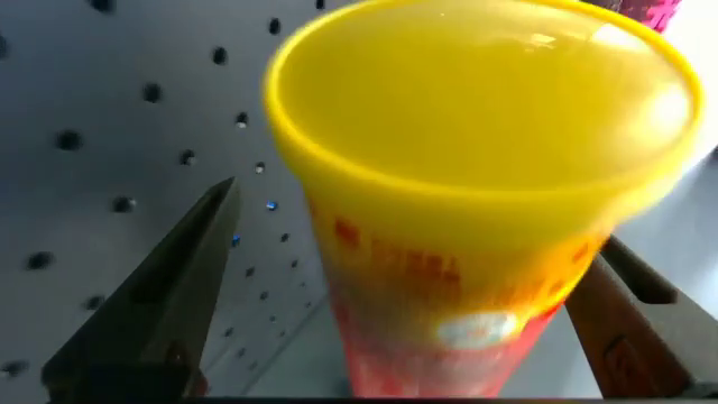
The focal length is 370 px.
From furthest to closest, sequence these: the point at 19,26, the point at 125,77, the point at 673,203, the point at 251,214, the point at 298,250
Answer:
the point at 673,203, the point at 298,250, the point at 251,214, the point at 125,77, the point at 19,26

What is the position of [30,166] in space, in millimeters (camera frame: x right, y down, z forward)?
(-87, -12, 96)

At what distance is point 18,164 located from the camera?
94 mm

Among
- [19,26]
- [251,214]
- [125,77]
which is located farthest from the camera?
[251,214]

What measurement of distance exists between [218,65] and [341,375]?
0.183 meters

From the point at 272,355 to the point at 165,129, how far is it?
161 millimetres

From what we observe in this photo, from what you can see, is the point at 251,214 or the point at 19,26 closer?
the point at 19,26

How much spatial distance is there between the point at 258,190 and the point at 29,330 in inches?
3.55

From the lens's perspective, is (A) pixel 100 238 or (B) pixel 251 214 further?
(B) pixel 251 214

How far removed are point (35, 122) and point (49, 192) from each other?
2.0cm

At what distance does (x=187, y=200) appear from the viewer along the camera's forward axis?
0.454ft

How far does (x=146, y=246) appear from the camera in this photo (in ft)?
0.439

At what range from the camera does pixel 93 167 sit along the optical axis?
0.356ft

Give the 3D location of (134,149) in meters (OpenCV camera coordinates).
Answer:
(-0.072, -0.020, 0.116)

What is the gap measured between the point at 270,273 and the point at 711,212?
33.2 cm

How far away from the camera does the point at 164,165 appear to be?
12.6 centimetres

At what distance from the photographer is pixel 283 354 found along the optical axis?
0.773 feet

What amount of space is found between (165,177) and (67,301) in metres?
0.050

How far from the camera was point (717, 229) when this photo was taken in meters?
0.269

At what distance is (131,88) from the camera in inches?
4.26

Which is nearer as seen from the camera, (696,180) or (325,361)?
(325,361)

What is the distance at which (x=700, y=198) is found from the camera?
0.290 meters

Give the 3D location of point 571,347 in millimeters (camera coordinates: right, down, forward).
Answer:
(130, 82, 221)
